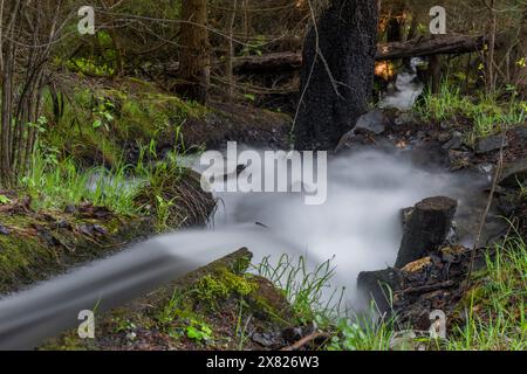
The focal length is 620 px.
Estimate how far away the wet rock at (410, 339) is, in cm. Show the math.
Endpoints: (389, 339), (427, 339)
Real size ≈ 18.1 cm
Size in the image = 427 - 389 = 38 px
Distance = focal length × real size / size in the image = 620 × 18.1 / 38 = 295.3 cm
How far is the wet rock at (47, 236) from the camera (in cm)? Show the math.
Endpoints: (36, 224), (57, 246)
Real size ≈ 19.1 cm
Size in the image = √((57 - 36)² + (246 - 224)²) = 30 px
Distance = focal length × real size / size in the image = 620 × 19.1 / 30 = 394.7 cm
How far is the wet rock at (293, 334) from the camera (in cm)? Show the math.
Endpoints: (281, 334), (303, 334)
Real size ≈ 10.7 cm
Size in the image = 303 - 281 = 22 px
Distance = focal length × real size / size in the image = 620 × 10.7 / 22 = 301.5 cm
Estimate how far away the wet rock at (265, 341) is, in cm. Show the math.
Endpoints: (252, 340), (280, 341)
Real size ≈ 13.7 cm
Size in the image = √((280 - 252)² + (341 - 340)²) = 28 px
Distance = focal length × real size / size in the image = 620 × 13.7 / 28 = 303.4 cm
